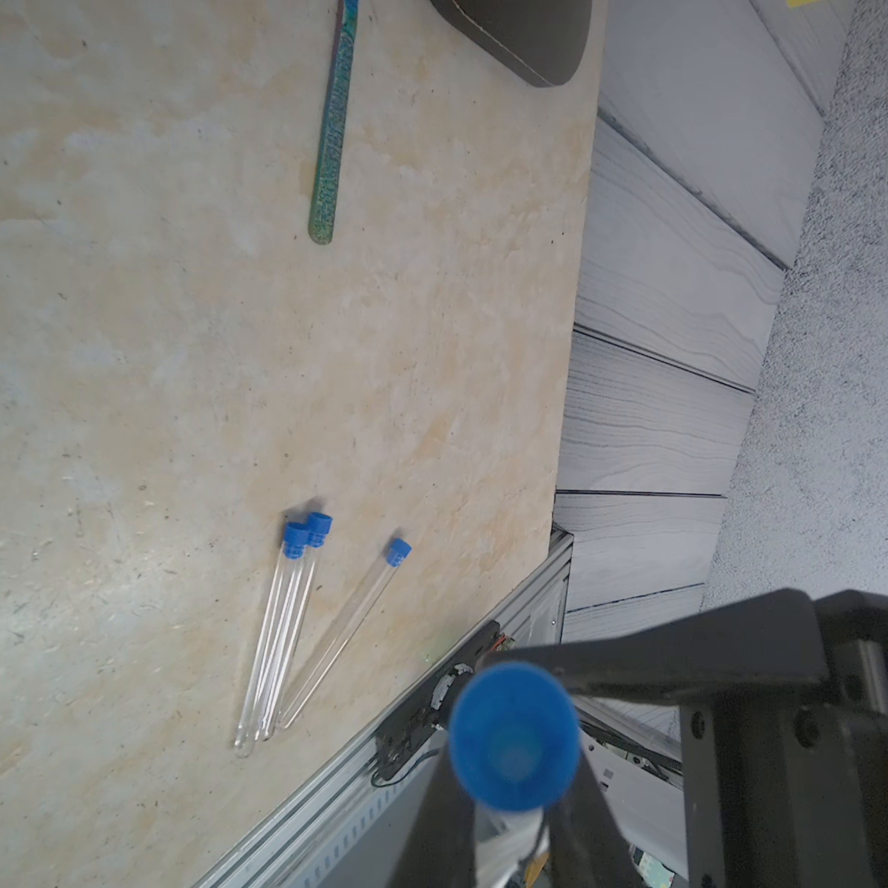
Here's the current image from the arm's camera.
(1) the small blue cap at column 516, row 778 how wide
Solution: 0.019 metres
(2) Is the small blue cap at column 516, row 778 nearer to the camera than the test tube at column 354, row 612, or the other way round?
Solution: the small blue cap
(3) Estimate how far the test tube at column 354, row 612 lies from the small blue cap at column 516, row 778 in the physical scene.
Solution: 0.369 metres
